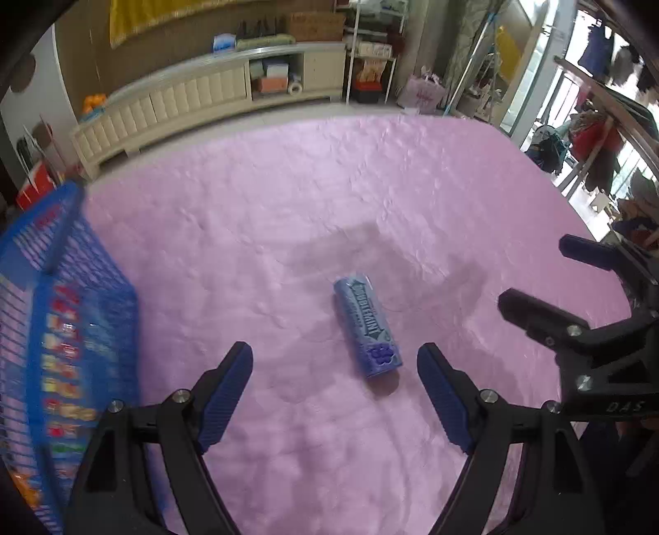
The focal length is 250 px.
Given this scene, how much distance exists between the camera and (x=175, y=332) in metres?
0.178

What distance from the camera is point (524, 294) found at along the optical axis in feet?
0.342

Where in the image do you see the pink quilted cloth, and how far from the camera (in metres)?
[288, 206], 0.253 metres

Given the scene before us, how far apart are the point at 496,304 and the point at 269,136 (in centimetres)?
36.4

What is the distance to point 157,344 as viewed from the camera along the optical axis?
17.0cm

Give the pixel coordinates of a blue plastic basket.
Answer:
[58,329]

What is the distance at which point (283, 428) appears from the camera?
15.1 centimetres

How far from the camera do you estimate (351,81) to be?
1.208 m

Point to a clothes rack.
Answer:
(623, 121)

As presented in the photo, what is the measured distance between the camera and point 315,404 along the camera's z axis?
0.532ft

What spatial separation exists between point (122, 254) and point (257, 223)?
0.166m

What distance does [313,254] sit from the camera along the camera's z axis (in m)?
0.226

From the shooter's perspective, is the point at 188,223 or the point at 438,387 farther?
the point at 188,223

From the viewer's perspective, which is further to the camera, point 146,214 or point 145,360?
point 146,214

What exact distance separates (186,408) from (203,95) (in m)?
1.486

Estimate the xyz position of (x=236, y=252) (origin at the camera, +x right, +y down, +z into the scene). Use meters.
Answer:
(-0.089, -0.021, 0.221)

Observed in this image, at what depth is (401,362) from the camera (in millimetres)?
165

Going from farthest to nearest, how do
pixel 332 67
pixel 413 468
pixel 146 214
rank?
1. pixel 332 67
2. pixel 146 214
3. pixel 413 468

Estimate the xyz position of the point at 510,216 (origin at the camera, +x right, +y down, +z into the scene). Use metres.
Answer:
(0.250, -0.083, 0.283)

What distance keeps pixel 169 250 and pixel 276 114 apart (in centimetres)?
131.6
